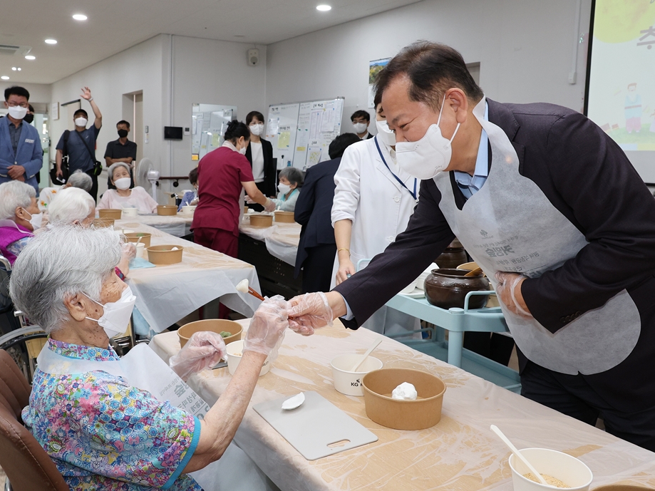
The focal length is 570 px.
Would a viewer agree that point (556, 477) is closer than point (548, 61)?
Yes

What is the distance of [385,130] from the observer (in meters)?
2.25

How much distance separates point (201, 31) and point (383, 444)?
830 cm

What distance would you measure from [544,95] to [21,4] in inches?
250

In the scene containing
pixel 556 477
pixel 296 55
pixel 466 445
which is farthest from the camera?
pixel 296 55

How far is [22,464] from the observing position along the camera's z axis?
1020 millimetres

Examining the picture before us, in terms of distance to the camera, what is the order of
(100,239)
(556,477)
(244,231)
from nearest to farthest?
(556,477) < (100,239) < (244,231)

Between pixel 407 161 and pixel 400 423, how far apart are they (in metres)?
0.60

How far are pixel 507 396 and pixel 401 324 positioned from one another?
1403 mm

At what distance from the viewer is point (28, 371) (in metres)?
2.46

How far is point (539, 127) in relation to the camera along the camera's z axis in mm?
1255

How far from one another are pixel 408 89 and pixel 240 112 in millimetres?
8435

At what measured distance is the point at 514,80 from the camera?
17.5 ft

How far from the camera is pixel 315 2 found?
6561mm

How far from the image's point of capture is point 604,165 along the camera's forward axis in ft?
3.85

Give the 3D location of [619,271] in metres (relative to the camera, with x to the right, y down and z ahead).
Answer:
(0.61, 0.05, 1.18)

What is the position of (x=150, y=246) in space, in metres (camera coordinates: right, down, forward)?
(-1.09, 0.00, 3.52)

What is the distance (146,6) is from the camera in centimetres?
705

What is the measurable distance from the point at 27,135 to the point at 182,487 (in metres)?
5.32

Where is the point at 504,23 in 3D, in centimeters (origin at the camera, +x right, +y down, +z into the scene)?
(168, -211, 539)

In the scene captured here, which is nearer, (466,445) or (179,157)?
(466,445)

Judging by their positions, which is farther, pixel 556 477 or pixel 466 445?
pixel 466 445

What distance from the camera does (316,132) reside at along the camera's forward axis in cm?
798
